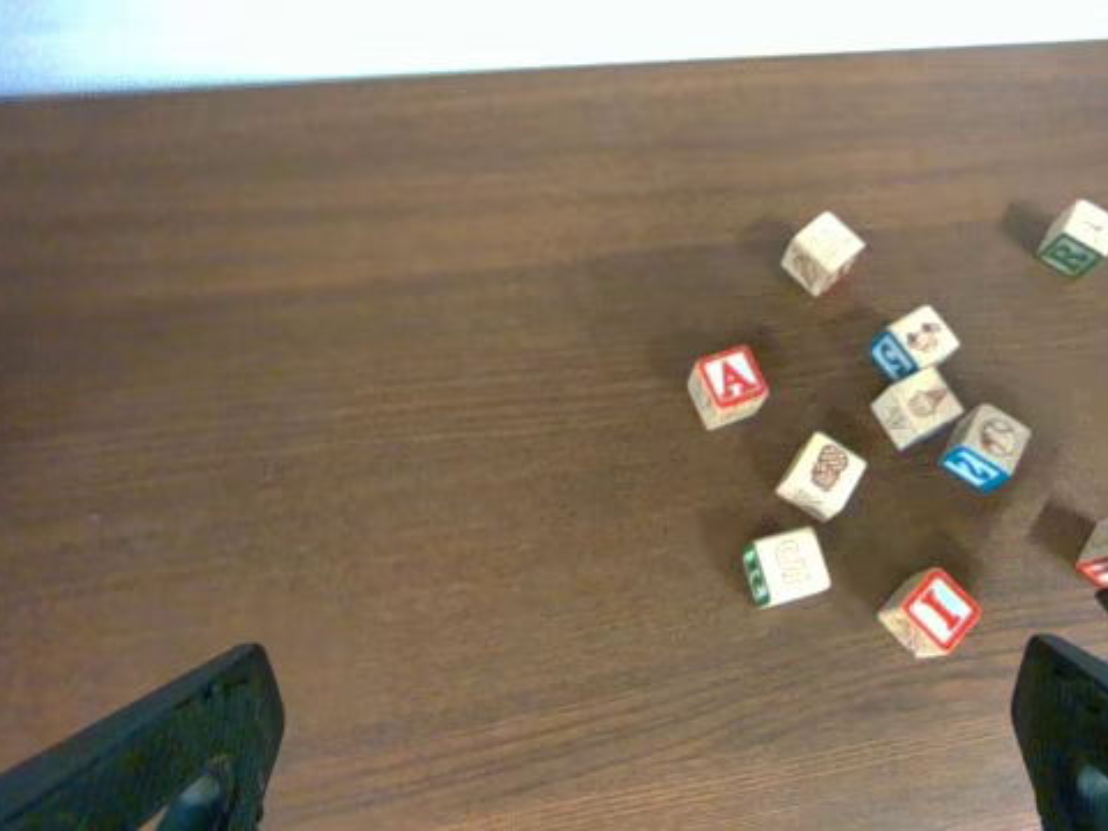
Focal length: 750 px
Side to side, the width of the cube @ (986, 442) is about 1.4 inches.
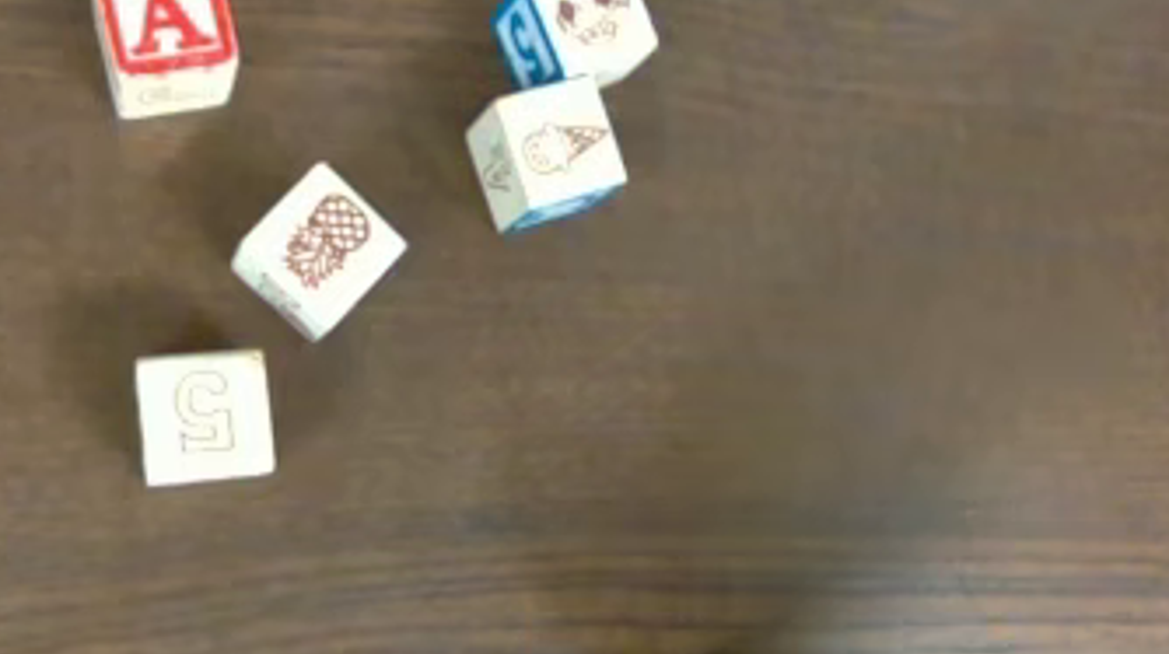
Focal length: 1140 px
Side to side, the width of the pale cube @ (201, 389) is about 1.2 inches.
